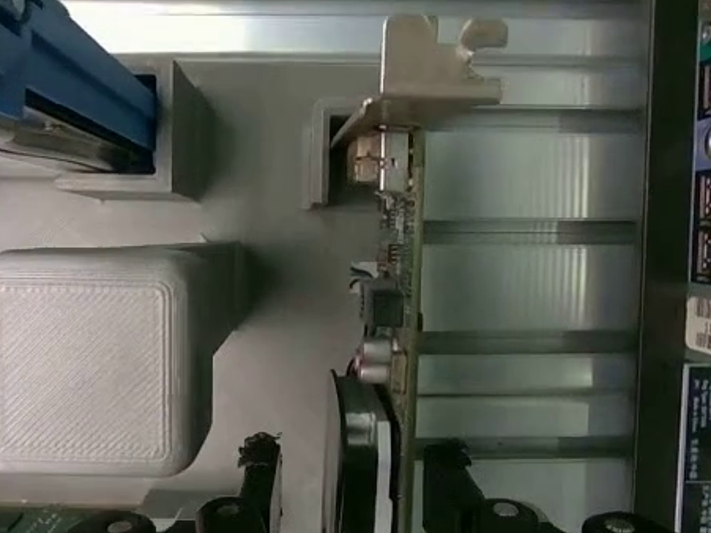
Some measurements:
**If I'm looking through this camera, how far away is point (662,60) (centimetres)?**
20.6 cm

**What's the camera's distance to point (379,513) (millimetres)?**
144 mm

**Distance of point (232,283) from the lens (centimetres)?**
19.6 cm

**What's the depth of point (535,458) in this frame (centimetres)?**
22.8 cm

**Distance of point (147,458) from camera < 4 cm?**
no

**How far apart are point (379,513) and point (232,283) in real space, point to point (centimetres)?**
8.6 cm

